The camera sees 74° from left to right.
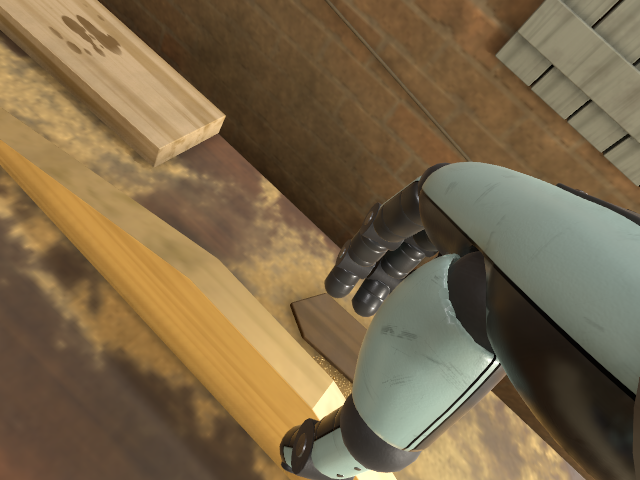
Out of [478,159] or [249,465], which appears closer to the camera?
[249,465]

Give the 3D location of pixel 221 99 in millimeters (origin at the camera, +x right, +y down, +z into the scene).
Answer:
(-308, -440, 1325)

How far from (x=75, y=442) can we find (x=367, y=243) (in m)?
0.238

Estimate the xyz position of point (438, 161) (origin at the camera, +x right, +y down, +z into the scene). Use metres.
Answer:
(0.299, -0.198, 1.069)

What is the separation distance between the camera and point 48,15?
0.422 m

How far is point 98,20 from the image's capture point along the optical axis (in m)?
0.453

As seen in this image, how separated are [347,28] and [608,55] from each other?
54.8cm

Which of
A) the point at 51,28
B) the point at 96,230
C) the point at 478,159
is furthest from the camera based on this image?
the point at 478,159

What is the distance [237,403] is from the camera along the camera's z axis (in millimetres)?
311

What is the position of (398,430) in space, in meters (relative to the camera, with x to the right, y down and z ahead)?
(0.018, 0.044, 0.097)

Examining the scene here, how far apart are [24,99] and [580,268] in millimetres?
471

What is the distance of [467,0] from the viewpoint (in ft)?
2.831

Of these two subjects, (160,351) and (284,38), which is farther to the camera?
(284,38)

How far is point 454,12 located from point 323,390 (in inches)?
34.89

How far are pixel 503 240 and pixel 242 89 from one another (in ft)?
4.243

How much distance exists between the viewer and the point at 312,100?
3.816 ft

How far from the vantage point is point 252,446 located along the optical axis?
324mm

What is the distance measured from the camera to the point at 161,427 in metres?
0.301

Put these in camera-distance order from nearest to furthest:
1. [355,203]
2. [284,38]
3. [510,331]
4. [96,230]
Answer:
1. [510,331]
2. [96,230]
3. [284,38]
4. [355,203]

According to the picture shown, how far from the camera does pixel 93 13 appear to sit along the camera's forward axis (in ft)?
1.494

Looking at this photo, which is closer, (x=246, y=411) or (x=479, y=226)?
(x=479, y=226)

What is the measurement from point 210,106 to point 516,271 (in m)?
0.448

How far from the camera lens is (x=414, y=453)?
104 millimetres
